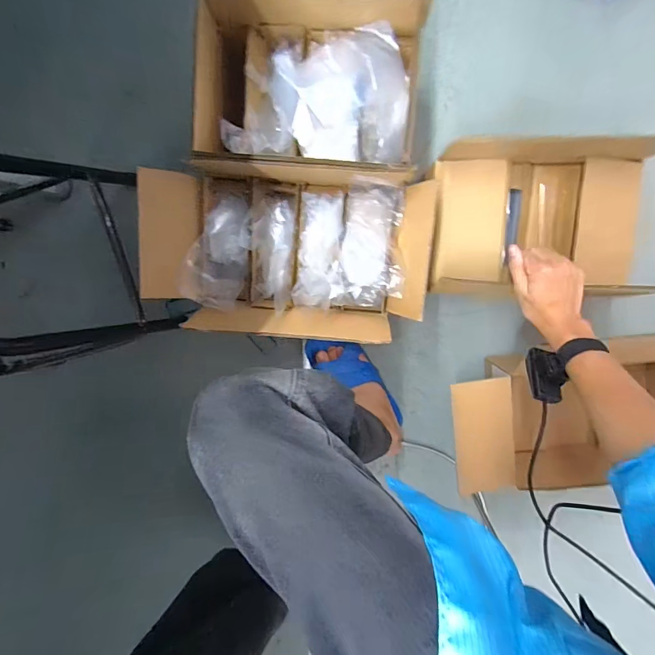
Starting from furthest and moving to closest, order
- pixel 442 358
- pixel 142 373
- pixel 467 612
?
pixel 142 373 → pixel 442 358 → pixel 467 612

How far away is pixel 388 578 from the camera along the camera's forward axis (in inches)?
11.92

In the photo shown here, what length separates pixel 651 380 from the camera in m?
0.73

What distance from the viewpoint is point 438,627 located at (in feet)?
0.97

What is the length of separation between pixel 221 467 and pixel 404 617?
0.18 metres

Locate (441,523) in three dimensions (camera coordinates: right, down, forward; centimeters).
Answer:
(10.8, 18.5, 37.3)

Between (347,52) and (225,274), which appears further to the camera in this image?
(225,274)

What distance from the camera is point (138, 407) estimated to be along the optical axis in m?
1.47

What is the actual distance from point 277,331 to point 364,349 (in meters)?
0.26

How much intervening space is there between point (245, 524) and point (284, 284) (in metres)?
0.36

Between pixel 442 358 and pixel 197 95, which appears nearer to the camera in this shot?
pixel 197 95

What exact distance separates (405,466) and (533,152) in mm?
618

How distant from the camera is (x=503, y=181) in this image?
0.58 meters

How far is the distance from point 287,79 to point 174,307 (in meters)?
0.47

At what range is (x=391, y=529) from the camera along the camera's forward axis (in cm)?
32.6

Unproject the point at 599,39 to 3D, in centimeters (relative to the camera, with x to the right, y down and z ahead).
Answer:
(48.7, -51.6, 70.7)

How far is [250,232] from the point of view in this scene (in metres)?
0.62

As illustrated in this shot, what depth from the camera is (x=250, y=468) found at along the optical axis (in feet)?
1.08

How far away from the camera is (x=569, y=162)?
58.7 centimetres

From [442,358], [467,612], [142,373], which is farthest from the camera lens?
[142,373]

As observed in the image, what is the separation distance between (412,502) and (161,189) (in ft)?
1.76

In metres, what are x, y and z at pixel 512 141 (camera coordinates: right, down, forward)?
(0.277, -0.277, 0.590)

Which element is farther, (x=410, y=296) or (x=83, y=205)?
(x=83, y=205)
